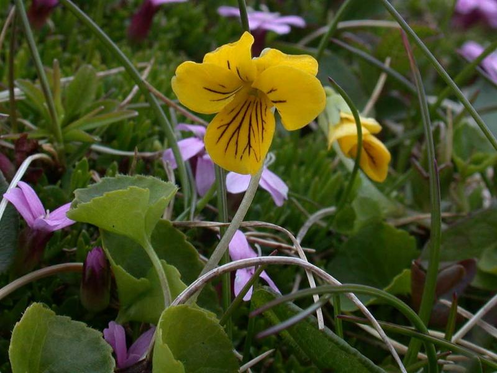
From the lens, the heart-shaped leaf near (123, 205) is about 0.117 metres away.
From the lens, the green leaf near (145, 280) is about 0.122 metres away.
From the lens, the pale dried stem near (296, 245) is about 0.130 metres away.
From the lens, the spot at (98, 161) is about 0.162 metres away.
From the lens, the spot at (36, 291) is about 0.133 metres away.
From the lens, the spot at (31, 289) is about 0.135 metres away.
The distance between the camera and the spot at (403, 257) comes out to 0.159 metres.
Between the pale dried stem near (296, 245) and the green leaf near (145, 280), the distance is 0.021 metres.
